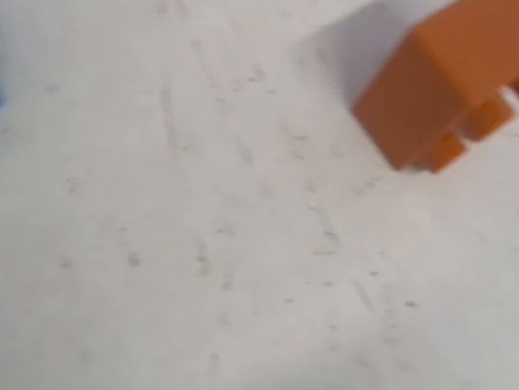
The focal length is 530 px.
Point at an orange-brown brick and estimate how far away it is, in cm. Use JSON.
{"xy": [483, 48], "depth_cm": 10.5}
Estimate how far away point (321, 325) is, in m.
0.117
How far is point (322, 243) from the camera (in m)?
0.123
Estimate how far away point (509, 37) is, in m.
0.106
